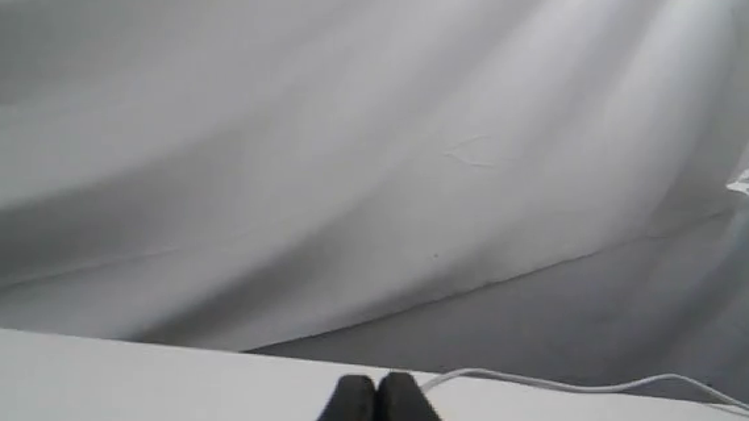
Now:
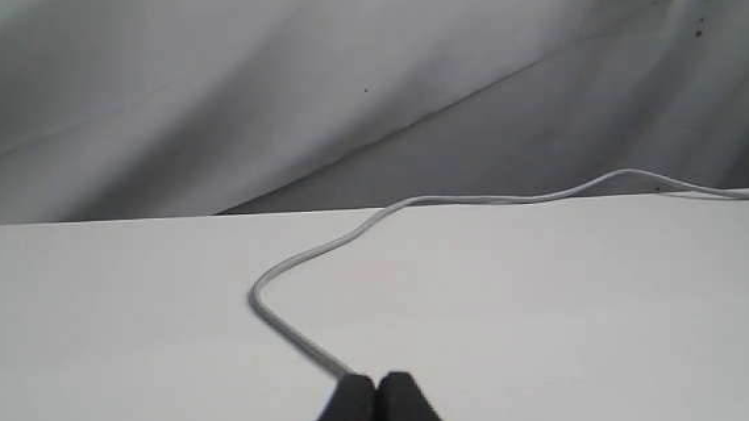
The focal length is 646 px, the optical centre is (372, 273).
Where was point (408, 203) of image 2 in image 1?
[463, 373]
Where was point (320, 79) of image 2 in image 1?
[397, 240]
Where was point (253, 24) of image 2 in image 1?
[347, 188]
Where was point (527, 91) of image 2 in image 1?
[586, 276]
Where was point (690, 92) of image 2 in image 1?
[746, 299]
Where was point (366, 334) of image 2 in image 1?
out of view
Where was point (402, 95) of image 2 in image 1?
[469, 263]
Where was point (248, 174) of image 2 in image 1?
[317, 312]
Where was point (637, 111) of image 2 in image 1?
[692, 309]
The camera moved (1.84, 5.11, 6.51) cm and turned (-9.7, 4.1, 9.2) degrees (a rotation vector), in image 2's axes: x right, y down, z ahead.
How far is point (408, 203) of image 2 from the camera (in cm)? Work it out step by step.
Same point in image 1: (463, 373)
Lens distortion: small
With the camera's turn undone = (463, 373) rotated by (9.7, -4.1, -9.2) degrees = (421, 251)
Disparity in y = 251 − 203 = 48 px
Pixels from centre = 251 − 273 = -22 px
Depth = (focal length × move down − pixels from centre × move ahead) / disparity = (646 × 5.11 − (-22) × 6.51) / 48 = (3301.06 − (-143.22)) / 48 = 3444.28 / 48 = 71.8 cm
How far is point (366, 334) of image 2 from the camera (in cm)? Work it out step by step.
Same point in image 1: out of view, so can't triangulate
Depth by eye ≈ 49.0 cm
